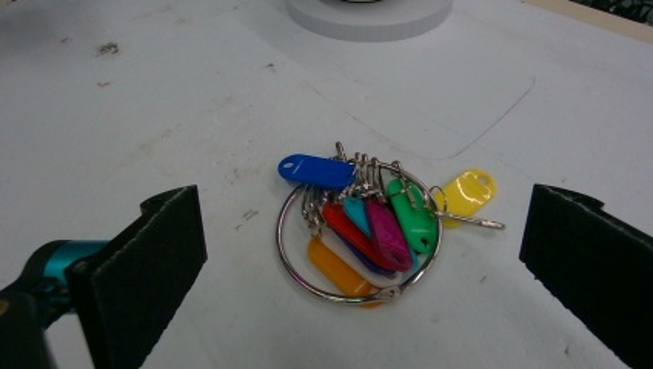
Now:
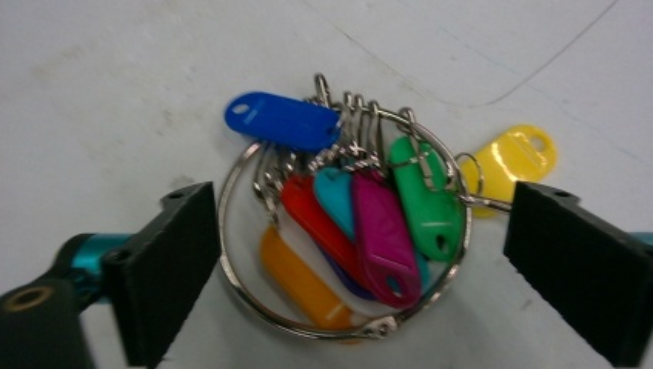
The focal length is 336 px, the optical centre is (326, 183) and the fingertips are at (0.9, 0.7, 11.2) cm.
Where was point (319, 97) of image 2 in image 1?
[339, 156]
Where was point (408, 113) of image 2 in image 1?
[398, 164]
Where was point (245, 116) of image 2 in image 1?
[292, 169]
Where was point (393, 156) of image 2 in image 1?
[390, 190]
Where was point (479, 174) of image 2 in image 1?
[446, 200]
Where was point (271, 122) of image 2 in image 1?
[310, 172]
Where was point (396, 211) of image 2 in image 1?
[394, 222]
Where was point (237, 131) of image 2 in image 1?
[287, 179]
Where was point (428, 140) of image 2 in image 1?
[411, 179]
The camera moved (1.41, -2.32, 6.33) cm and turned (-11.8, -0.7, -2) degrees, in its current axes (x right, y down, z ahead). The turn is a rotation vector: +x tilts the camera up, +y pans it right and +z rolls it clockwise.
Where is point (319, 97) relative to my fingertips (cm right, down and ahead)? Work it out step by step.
Same point in image 1: (339, 156)
Lens distortion: small
Corrected for the turn = (339, 156) rotated by (11.8, 0.7, 2) degrees = (346, 85)
Shift in x = 346 − 319 = 27 px
Pixels from centre = 346 − 326 = 20 px
Depth = (focal length × move right − pixels from centre × move ahead) ÷ shift = (336 × 1.41 − 20 × 6.33) ÷ 27 = (473.76 − 126.6) ÷ 27 = 347.16 ÷ 27 = 12.9 cm
Right of the camera = (x − centre x) × depth ÷ focal length = (319 − 326) × 12.9 ÷ 336 = -0.3 cm
Down from the camera = (y − centre y) × depth ÷ focal length = (97 − 183) × 12.9 ÷ 336 = -3.3 cm
From the fingertips = (right, down, depth) − fingertips = (-0.3, -3.3, 12.9) − (0.9, 0.7, 11.2) = (-1.2, -4.0, 1.7) cm
Between the fingers? no
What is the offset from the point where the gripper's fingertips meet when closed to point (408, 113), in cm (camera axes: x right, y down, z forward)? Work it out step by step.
Same point in image 1: (398, 164)
Lens distortion: small
Corrected for the turn = (398, 164) rotated by (11.8, 0.7, 2) degrees = (407, 95)
Shift in y = 95 − 113 = -18 px
Pixels from centre = 95 − 183 = -88 px
Depth = (focal length × move down − pixels from centre × move ahead) ÷ shift = (336 × (-2.32) − (-88) × 6.33) ÷ (-18) = (-779.52 − (-557.04)) ÷ (-18) = -222.48 ÷ (-18) = 12.4 cm
Right of the camera = (x − centre x) × depth ÷ focal length = (408 − 326) × 12.4 ÷ 336 = 3.0 cm
Down from the camera = (y − centre y) × depth ÷ focal length = (113 − 183) × 12.4 ÷ 336 = -2.6 cm
From the fingertips = (right, down, depth) − fingertips = (3.0, -2.6, 12.4) − (0.9, 0.7, 11.2) = (2.1, -3.3, 1.2) cm
Between the fingers? no
